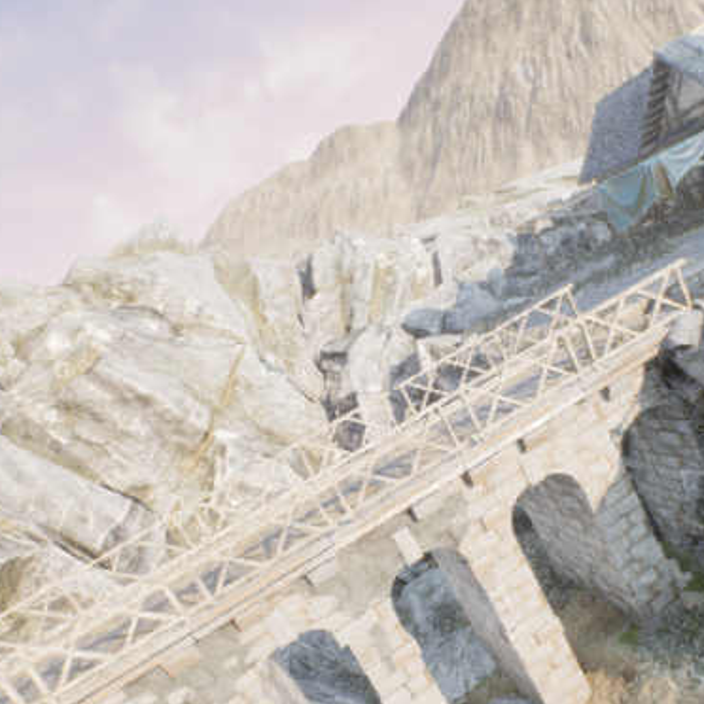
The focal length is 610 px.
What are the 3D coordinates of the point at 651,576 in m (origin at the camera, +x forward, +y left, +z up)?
(12.91, -6.96, -5.20)

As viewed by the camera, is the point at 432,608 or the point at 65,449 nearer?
the point at 432,608

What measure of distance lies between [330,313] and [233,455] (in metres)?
10.5

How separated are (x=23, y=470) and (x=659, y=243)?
2540cm

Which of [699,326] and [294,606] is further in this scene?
[699,326]

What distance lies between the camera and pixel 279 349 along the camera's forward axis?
105 feet

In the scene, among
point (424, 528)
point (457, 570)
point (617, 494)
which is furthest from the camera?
point (457, 570)

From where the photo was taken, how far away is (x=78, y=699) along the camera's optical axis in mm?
10118

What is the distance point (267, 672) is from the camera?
1259 cm

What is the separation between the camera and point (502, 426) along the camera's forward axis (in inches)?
486

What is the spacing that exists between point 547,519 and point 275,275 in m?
25.1

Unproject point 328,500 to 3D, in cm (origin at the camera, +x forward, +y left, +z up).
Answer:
(1376, 53, -351)

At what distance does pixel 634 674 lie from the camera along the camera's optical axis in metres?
12.1

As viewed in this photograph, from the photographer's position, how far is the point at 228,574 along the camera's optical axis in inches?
487

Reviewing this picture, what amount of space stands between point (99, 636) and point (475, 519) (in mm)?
8557

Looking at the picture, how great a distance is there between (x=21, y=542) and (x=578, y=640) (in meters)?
17.4

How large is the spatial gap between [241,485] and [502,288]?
17495mm

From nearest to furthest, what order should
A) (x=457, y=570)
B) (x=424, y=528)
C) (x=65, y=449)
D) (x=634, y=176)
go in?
1. (x=424, y=528)
2. (x=457, y=570)
3. (x=634, y=176)
4. (x=65, y=449)

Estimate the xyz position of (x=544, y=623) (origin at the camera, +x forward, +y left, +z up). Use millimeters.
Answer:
(12311, -4249, -6009)

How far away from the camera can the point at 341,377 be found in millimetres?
30043

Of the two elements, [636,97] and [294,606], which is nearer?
[294,606]

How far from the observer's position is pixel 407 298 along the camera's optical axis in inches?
1295

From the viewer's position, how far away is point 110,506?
23.0 meters
